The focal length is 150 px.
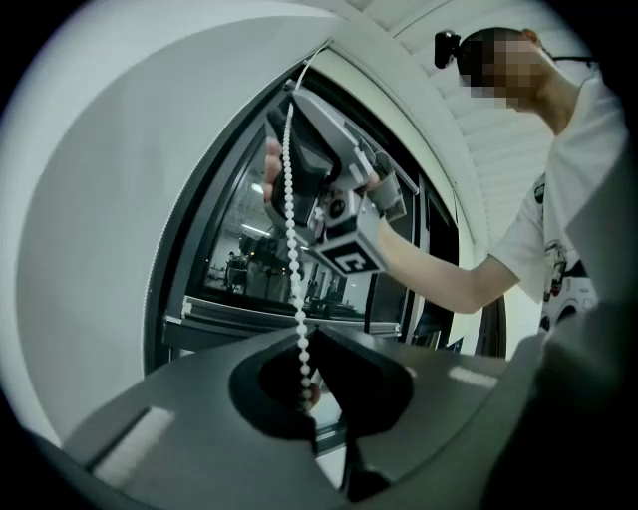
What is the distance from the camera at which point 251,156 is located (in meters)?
0.322

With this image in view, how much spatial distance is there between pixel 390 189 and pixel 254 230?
0.289m

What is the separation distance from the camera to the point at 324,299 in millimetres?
413

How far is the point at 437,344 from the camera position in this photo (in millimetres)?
1359

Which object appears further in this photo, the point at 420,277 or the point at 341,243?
the point at 420,277

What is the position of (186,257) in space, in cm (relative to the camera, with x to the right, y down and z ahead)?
(-23.7, 0.7, 22.3)

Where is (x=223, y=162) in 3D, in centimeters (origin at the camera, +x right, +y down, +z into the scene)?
(-20.3, -19.8, 26.6)

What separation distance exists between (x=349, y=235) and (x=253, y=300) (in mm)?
285

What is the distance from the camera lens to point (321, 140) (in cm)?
11.4

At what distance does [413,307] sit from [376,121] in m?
0.878

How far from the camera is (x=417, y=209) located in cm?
67.0

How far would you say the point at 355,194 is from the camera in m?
0.118

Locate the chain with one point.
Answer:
(291, 220)

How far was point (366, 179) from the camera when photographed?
0.131 meters

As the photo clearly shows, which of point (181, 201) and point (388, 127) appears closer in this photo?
point (181, 201)

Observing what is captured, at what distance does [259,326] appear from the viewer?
0.966 ft

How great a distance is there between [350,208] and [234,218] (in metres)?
0.284

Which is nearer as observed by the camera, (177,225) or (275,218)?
(275,218)
